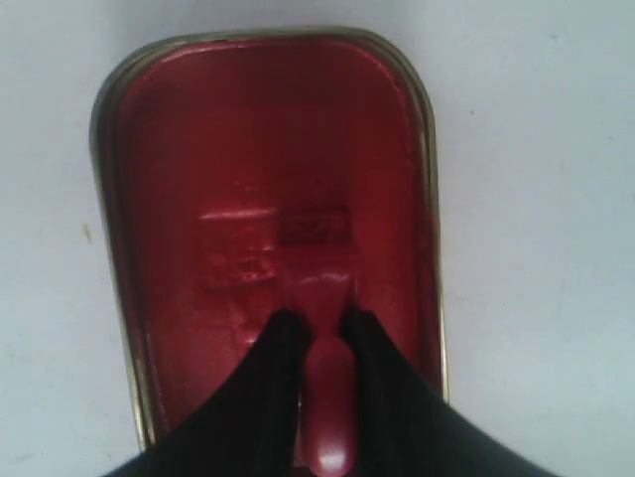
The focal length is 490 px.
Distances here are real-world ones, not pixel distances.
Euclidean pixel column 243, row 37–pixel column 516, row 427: 139 millimeters
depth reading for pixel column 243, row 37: 119 millimeters
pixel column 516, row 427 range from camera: 153 millimeters
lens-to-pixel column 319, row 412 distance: 92 millimeters
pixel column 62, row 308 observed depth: 135 millimeters
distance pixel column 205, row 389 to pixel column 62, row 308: 45 millimeters
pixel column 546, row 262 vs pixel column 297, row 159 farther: pixel column 546, row 262
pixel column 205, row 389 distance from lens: 131 millimeters
